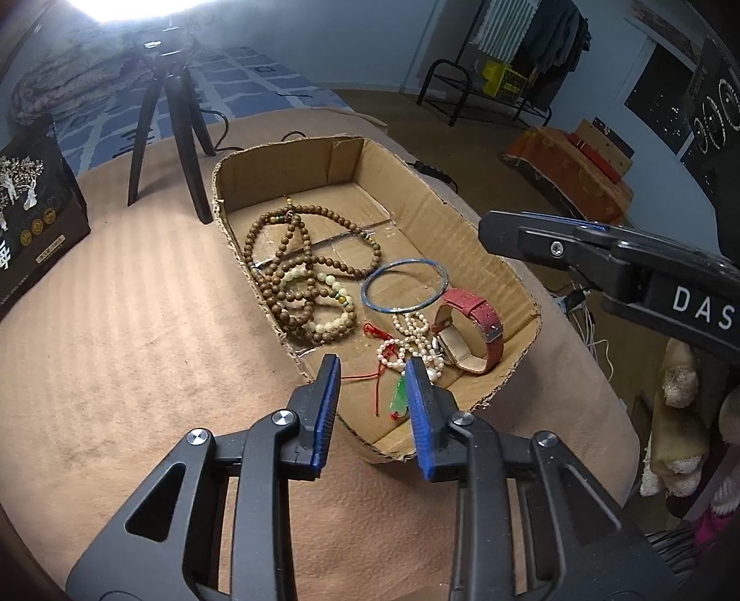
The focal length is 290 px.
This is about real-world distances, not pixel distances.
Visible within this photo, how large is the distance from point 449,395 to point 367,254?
7.25 inches

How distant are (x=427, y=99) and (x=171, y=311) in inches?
84.87

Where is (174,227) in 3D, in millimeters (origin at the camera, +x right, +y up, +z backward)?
(-196, 65, -231)

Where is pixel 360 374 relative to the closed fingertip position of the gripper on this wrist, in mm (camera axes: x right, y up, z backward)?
(-6, -23, -64)

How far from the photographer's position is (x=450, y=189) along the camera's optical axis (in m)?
0.397

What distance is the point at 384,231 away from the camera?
0.285m

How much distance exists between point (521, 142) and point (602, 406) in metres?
1.486

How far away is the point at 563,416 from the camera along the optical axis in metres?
0.221

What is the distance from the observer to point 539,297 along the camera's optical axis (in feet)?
1.013

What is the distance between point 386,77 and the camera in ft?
5.102

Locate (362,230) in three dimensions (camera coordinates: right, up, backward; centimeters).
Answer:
(-0.7, 6.0, -27.4)

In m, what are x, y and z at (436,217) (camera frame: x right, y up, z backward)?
(0.062, 0.069, -0.256)

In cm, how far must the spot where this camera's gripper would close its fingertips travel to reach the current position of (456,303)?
8.6

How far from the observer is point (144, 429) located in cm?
13.3

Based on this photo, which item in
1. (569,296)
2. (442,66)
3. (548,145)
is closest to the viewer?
(569,296)

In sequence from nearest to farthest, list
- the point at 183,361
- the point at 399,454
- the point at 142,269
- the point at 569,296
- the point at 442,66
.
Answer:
the point at 399,454 → the point at 183,361 → the point at 142,269 → the point at 569,296 → the point at 442,66

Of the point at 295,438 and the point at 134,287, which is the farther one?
the point at 134,287

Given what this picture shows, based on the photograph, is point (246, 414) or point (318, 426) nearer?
point (318, 426)

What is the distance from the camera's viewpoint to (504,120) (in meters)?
2.023

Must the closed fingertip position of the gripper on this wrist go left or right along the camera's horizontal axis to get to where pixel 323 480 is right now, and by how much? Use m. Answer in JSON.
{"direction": "left", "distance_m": 0.030}

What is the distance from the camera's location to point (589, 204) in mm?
1080

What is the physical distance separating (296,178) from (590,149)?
179.9cm

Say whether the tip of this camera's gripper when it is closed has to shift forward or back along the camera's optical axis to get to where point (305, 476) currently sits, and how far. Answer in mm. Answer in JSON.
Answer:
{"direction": "back", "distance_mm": 65}

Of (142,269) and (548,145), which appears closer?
(142,269)

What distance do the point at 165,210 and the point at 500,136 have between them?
2123 millimetres

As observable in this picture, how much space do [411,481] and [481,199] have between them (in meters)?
1.128

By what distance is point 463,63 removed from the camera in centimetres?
156.8
